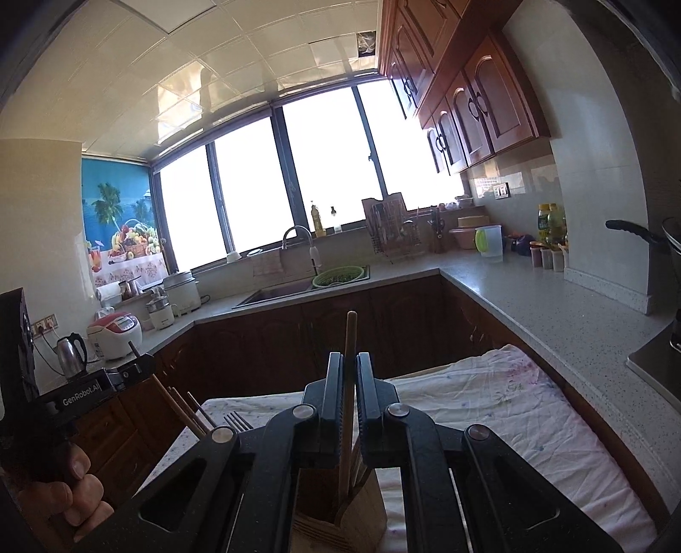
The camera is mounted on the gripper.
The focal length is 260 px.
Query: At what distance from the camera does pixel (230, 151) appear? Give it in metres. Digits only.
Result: 1.818
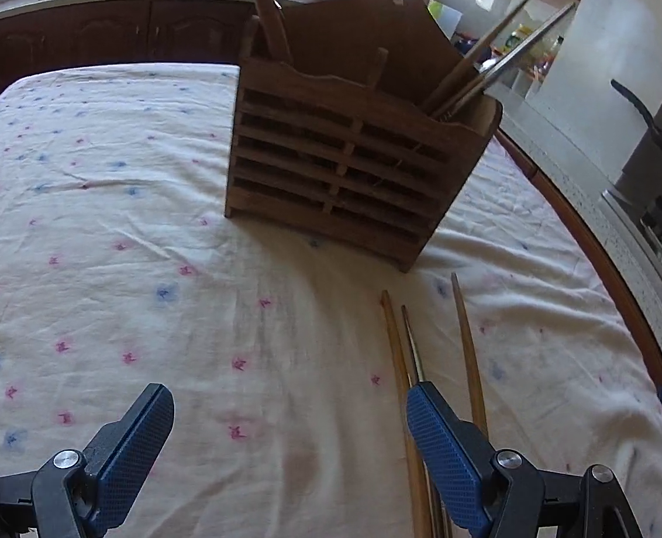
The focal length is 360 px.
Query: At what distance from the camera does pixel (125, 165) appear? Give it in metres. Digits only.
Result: 0.249
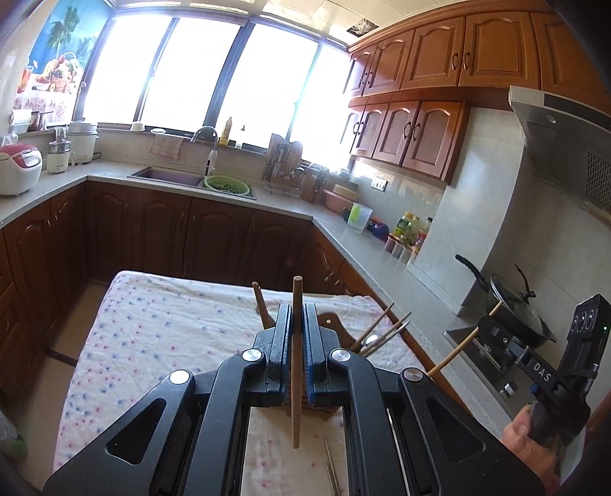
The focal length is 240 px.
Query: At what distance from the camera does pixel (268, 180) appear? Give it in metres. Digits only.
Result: 1.581
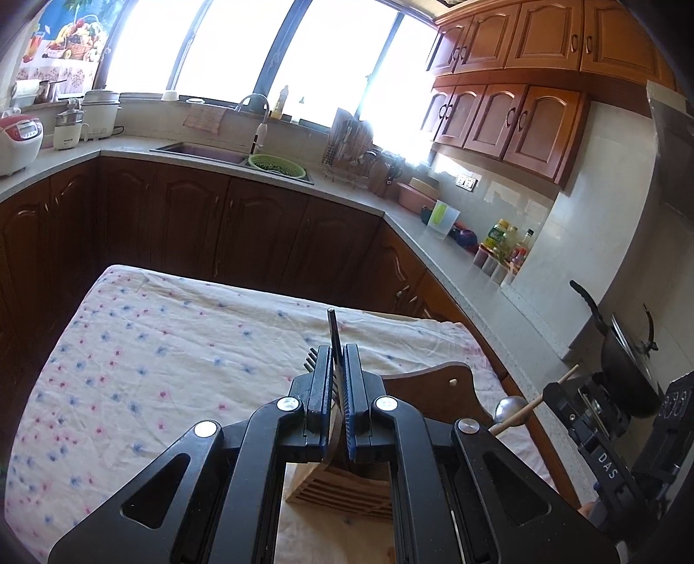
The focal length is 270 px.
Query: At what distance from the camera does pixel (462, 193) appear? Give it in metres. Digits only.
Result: 1.452
